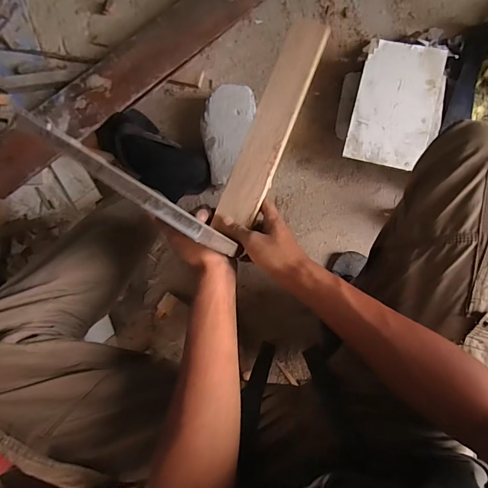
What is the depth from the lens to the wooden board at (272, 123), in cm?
51.0
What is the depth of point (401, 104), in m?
0.702
